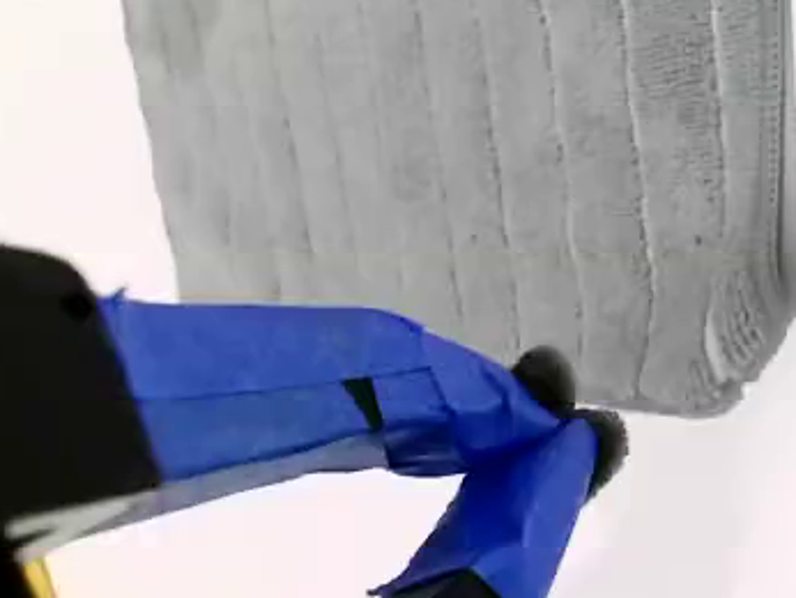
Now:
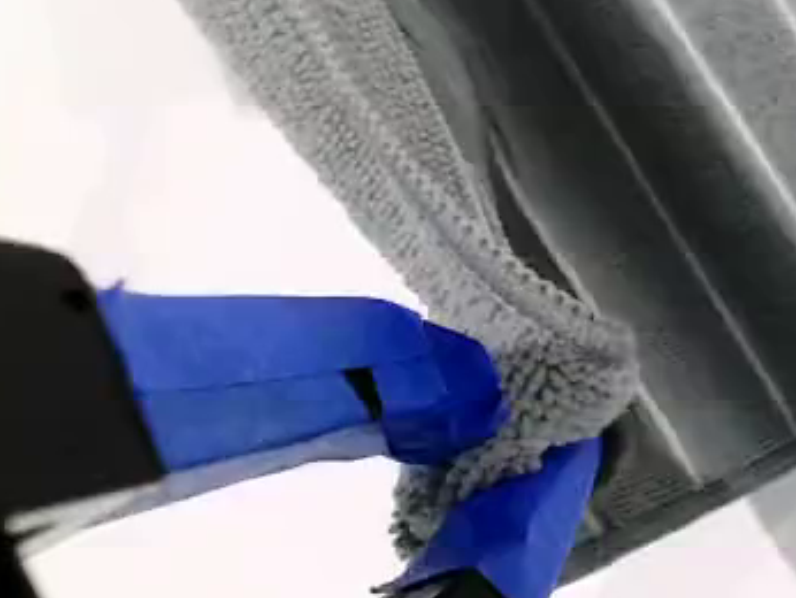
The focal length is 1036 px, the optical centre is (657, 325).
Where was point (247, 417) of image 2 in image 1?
on the gripper
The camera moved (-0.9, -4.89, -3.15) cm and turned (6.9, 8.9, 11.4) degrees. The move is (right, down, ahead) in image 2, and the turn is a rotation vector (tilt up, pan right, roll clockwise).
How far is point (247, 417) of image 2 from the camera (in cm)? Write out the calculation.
Match in image 1: it moves with the camera, so can't triangulate
Depth by eye ≈ 8.5 cm
